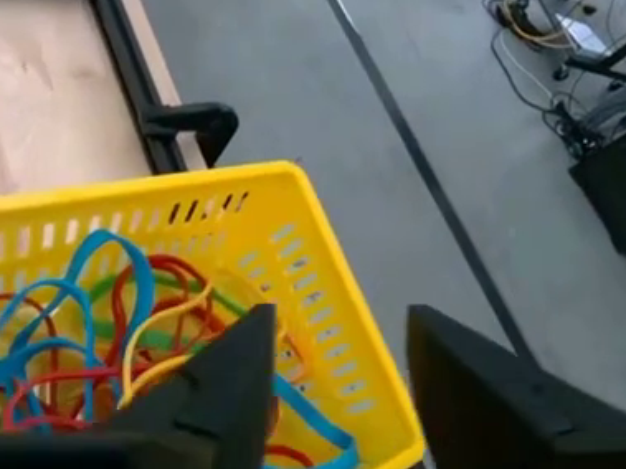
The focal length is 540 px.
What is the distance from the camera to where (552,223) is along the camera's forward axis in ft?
7.451

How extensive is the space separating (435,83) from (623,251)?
112.2cm

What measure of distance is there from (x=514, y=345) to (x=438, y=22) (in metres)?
1.599

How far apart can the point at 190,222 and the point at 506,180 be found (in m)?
2.226

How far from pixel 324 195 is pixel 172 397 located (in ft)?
5.375

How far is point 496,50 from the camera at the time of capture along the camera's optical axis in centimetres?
275.8

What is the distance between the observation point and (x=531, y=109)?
2.643m

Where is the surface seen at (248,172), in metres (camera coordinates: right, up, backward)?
(-0.023, 0.022, -0.191)

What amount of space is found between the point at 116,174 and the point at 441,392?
1.138 feet

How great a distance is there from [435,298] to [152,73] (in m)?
1.443

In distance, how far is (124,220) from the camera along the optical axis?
0.174 m

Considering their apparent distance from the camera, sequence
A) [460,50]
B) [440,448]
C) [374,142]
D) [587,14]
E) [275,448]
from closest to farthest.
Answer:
1. [440,448]
2. [275,448]
3. [374,142]
4. [460,50]
5. [587,14]

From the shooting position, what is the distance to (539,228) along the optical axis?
2.204m

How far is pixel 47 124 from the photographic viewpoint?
14.72 inches

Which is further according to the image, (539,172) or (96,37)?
(539,172)

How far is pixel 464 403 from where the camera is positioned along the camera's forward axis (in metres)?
0.078

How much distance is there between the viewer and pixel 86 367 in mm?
163

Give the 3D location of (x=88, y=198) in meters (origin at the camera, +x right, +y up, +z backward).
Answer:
(-0.067, 0.011, -0.157)

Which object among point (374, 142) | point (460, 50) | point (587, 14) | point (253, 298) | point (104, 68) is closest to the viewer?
point (253, 298)

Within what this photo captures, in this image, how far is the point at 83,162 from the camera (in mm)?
375

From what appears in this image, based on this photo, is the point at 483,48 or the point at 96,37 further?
the point at 483,48

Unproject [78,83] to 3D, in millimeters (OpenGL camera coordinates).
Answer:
(-179, 115, -401)

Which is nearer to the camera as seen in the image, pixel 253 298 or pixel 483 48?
pixel 253 298
